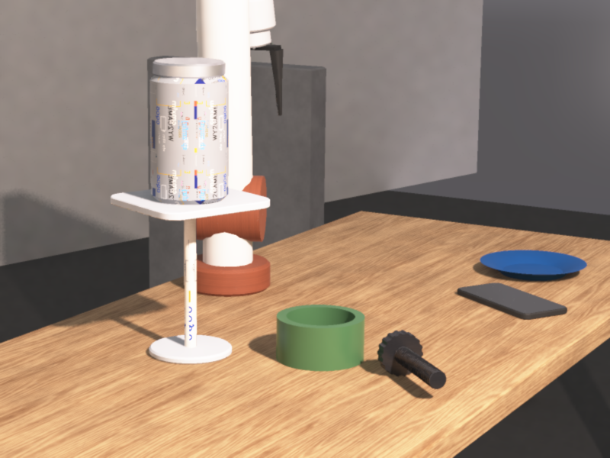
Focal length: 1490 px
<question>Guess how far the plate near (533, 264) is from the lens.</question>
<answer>6.8 ft</answer>
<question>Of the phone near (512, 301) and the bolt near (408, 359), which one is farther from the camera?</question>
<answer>the phone</answer>
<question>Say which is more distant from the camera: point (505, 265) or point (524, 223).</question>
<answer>point (524, 223)</answer>
